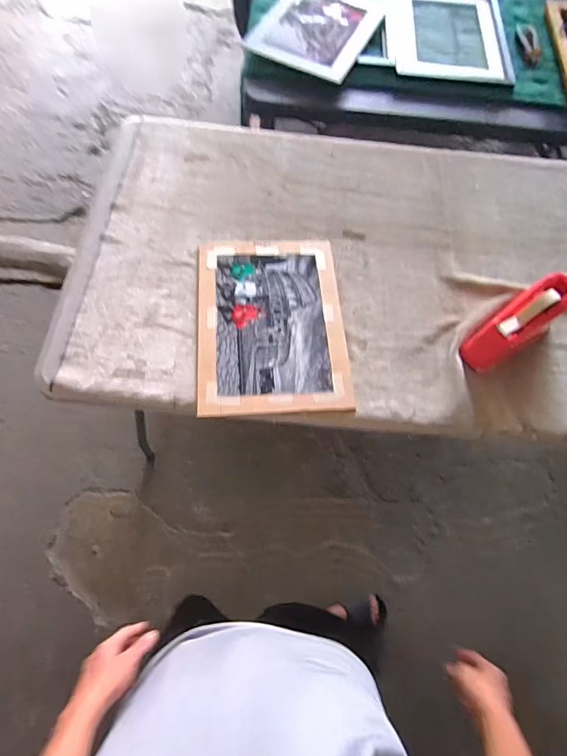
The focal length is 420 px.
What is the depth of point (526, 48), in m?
1.198
